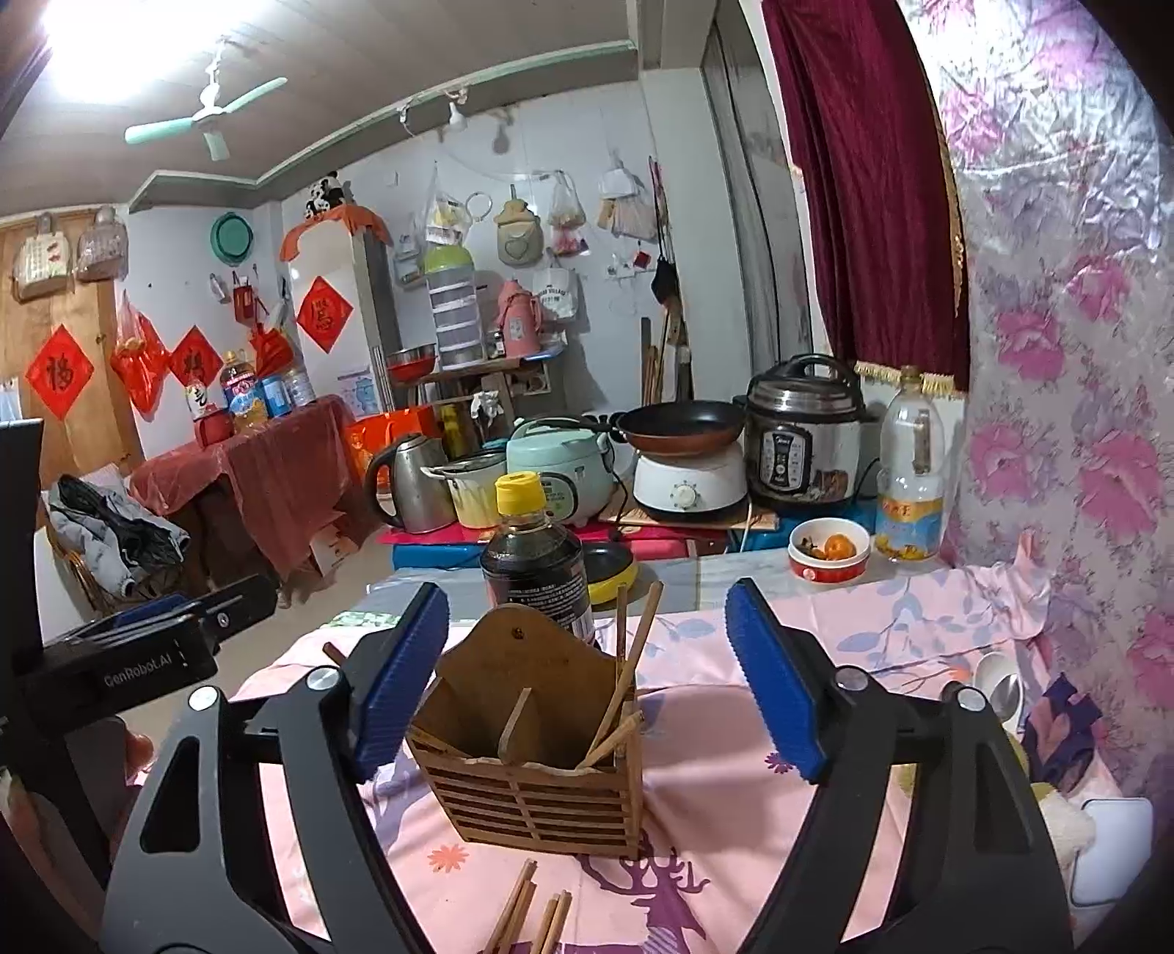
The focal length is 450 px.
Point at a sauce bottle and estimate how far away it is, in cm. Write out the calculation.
Location: (532, 564)
Endpoints: (482, 569), (582, 553)
Span in pixels = √((582 - 482)² + (569 - 553)²) = 101 px
Actual span ≈ 7.2 cm
Distance = focal length × actual span / span in pixels = 450 × 7.2 / 101 = 32.1 cm
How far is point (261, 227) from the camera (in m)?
2.146
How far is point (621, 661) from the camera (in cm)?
25.9
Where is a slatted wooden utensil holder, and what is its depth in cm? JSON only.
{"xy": [503, 770], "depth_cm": 22.8}
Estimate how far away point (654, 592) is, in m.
0.248
